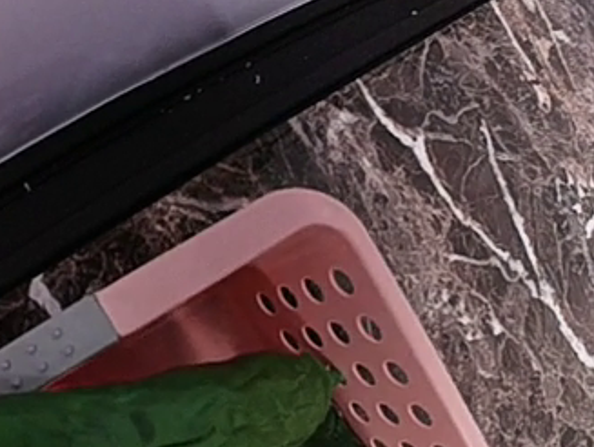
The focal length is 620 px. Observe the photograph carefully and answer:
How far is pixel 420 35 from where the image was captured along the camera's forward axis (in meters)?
0.311

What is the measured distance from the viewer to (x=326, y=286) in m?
0.172

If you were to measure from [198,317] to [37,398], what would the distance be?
107mm

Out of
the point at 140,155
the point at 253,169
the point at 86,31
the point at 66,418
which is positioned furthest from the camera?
the point at 140,155

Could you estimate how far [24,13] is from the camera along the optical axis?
0.162m

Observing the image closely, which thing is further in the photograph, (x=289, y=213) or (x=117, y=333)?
(x=289, y=213)

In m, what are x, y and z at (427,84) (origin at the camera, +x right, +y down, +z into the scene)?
(0.063, -0.066, 0.291)

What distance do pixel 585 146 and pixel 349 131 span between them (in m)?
0.163

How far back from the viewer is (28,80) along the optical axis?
202 millimetres

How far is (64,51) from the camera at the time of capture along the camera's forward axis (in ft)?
0.663

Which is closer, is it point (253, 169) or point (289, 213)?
point (289, 213)

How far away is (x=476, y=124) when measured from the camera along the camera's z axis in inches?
11.79

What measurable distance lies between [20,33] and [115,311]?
10.0cm

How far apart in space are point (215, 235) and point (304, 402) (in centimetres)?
5.3

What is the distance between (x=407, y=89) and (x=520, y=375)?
14.4cm

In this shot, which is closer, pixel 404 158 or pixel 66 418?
pixel 66 418

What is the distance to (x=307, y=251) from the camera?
167mm

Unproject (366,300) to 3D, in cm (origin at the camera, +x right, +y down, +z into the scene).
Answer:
(1.8, 2.0, 16.1)

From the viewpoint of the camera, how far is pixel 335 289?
16.9 centimetres

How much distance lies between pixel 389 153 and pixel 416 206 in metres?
0.026

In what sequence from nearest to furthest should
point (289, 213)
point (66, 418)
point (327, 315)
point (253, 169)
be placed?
point (66, 418), point (289, 213), point (327, 315), point (253, 169)

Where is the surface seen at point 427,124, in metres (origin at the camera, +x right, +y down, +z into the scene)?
(0.061, -0.046, 0.285)

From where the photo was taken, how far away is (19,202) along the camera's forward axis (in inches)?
9.49
